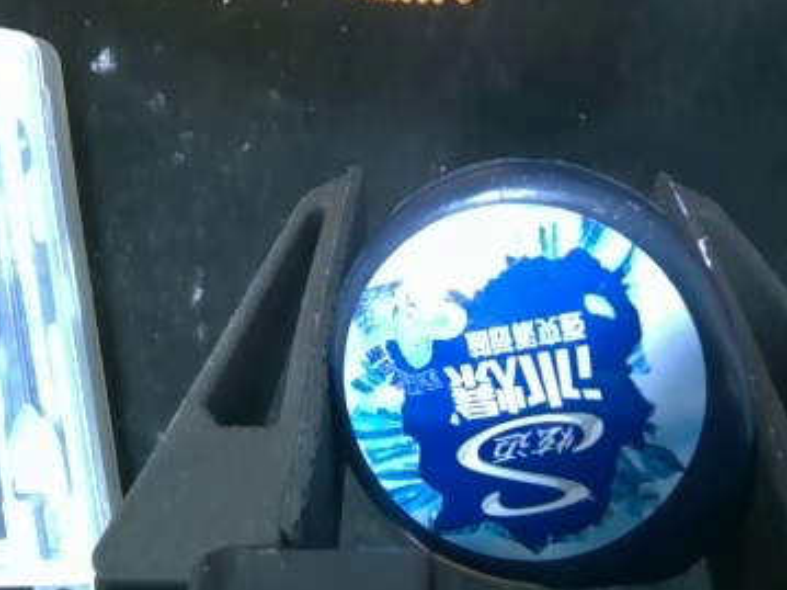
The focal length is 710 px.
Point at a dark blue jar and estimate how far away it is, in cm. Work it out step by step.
Position in the image: (540, 387)
Edge pixels: (335, 400), (740, 349)
Size in the image = √((740 - 335)² + (400 - 349)²) = 408 px
Physical size ≈ 5.1 cm
Depth = focal length × physical size / size in the image = 710 × 5.1 / 408 = 8.9 cm
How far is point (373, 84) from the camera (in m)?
0.154
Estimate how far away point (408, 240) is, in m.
0.089
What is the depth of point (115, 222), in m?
0.164
